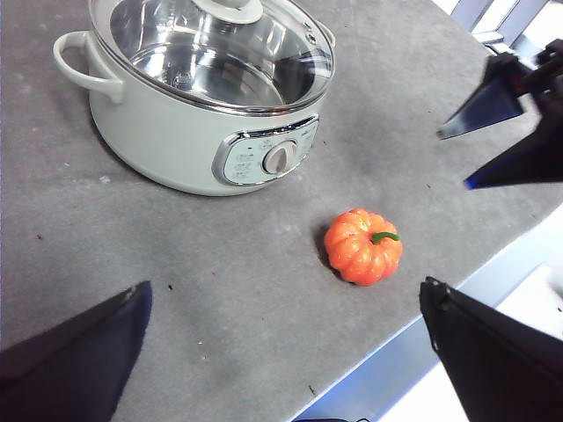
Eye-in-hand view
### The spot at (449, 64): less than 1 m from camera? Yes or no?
Yes.

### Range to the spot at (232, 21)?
0.363 m.

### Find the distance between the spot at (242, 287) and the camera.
0.400 m.

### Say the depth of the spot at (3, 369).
0.079 m.

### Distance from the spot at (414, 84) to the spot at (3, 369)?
0.760 m.

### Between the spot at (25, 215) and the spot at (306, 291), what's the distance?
0.281 m.

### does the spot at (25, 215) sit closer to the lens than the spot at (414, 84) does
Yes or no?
Yes.

